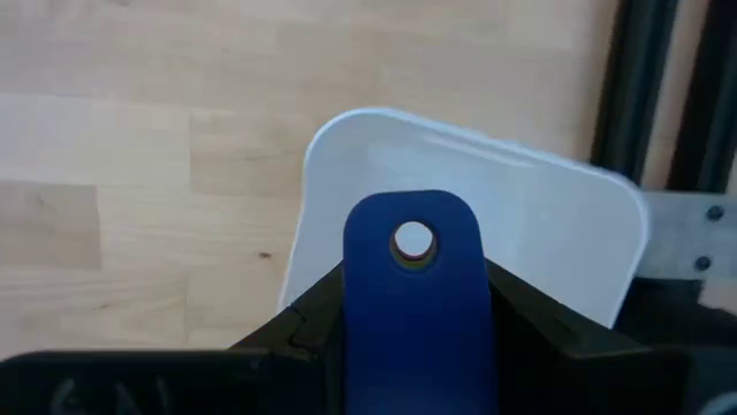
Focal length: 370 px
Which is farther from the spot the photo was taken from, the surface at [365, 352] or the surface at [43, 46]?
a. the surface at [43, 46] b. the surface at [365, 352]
a. the surface at [43, 46]

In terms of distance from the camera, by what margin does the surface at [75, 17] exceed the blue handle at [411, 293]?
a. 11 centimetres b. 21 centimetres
a. 11 centimetres

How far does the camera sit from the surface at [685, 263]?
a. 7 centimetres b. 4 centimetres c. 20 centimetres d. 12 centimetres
c. 20 centimetres

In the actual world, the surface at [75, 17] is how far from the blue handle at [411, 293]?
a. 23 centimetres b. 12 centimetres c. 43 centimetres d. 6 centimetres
a. 23 centimetres

